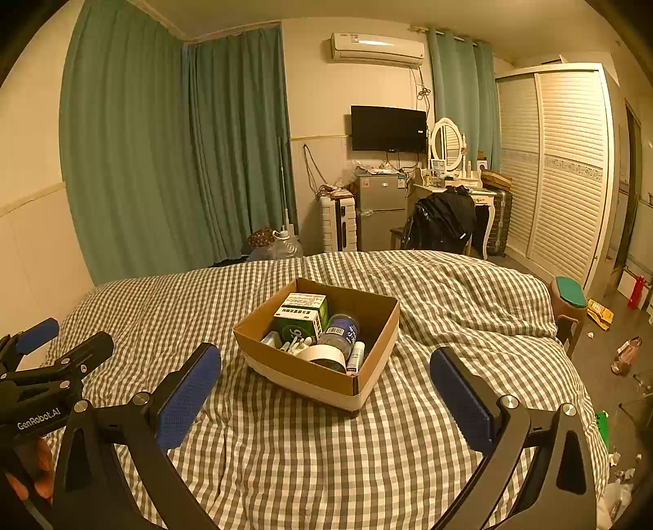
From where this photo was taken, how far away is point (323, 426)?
Looks like 0.33 meters.

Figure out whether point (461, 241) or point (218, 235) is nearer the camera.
Closer: point (461, 241)

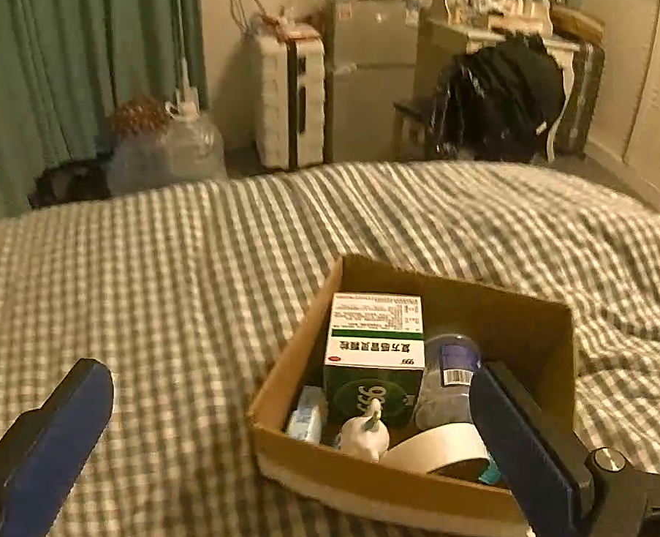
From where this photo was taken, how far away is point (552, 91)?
Looks like 1.19 meters.

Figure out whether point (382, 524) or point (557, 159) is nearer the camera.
Closer: point (382, 524)

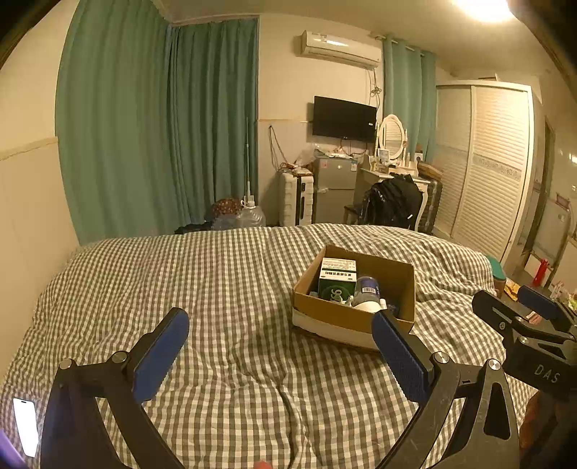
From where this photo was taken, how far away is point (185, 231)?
Looks like 2.21 meters.

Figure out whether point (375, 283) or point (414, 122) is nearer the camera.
Closer: point (375, 283)

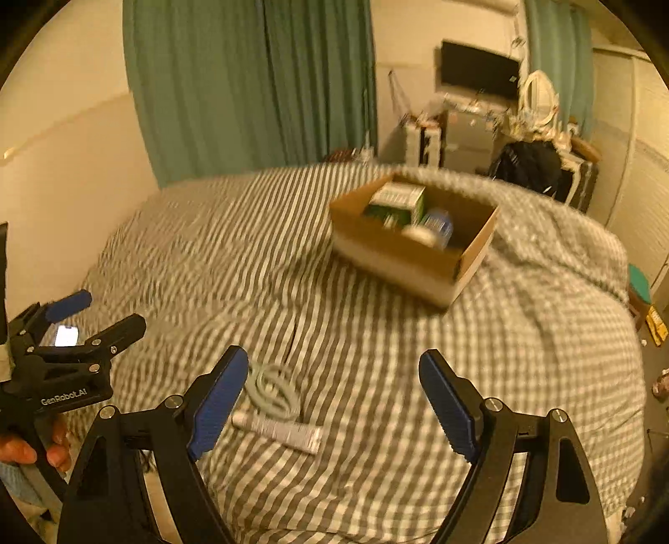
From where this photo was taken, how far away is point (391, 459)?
Looks like 0.22 meters.

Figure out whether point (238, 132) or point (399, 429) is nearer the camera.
Closer: point (399, 429)

